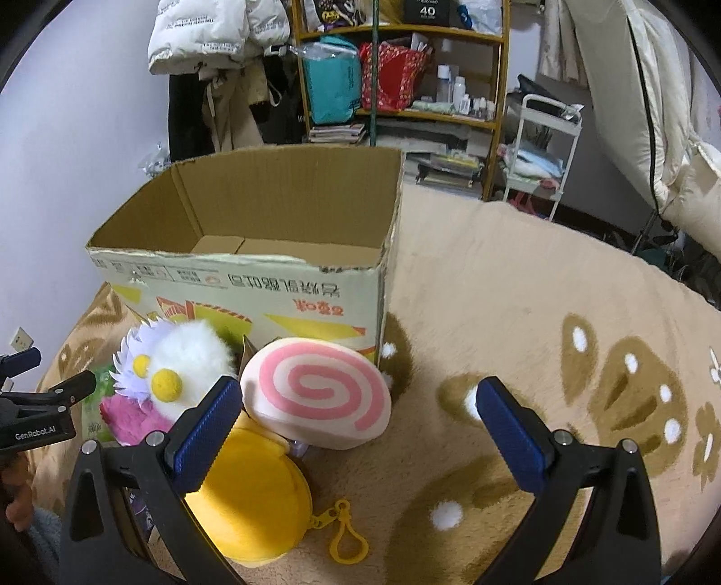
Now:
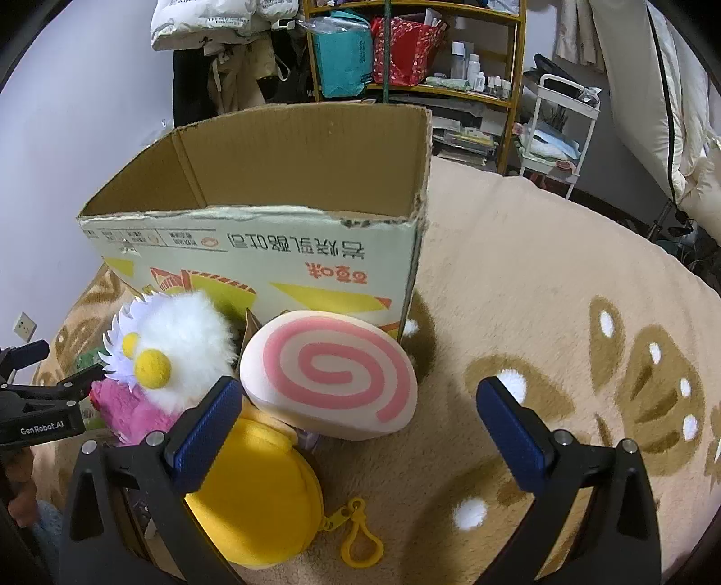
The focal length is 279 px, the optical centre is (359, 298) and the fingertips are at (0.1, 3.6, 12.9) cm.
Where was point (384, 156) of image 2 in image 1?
[364, 194]
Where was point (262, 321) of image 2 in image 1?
[257, 346]
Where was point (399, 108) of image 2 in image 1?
[376, 149]
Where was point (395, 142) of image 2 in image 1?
[373, 182]
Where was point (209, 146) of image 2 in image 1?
[205, 181]
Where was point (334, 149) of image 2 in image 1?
[319, 187]
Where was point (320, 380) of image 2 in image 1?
[307, 396]
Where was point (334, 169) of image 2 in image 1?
[320, 205]
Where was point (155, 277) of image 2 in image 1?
[160, 305]
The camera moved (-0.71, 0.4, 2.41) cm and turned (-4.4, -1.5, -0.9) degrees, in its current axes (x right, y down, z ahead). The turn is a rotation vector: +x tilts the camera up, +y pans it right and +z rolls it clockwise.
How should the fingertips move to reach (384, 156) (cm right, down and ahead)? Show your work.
Match in image 1: (364, 194)
Lens distortion: too large to triangulate
Depth by eye ≈ 20.3 cm
Right of the camera ≈ 2.0 cm
Down from the camera ≈ -11.5 cm
From the fingertips = (right, down, depth) - fingertips = (2.0, -11.5, 20.3) - (0.1, 3.6, 12.9) = (1.9, -15.1, 7.4) cm
Is that point where the fingertips would close? no
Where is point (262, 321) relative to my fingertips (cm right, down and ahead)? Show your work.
Match in image 1: (257, 346)
Lens distortion: small
Corrected for the turn = (257, 346) rotated by (4.4, 1.5, 0.9) degrees = (266, 322)
Parallax in x = 266 - 262 = 4 px, too small to triangulate
Depth by eye ≈ 16.9 cm
Right of the camera ≈ -6.1 cm
Down from the camera ≈ 1.4 cm
From the fingertips = (right, down, depth) - fingertips = (-6.1, 1.4, 16.9) - (0.1, 3.6, 12.9) = (-6.2, -2.2, 4.0) cm
Is that point where the fingertips would close? no
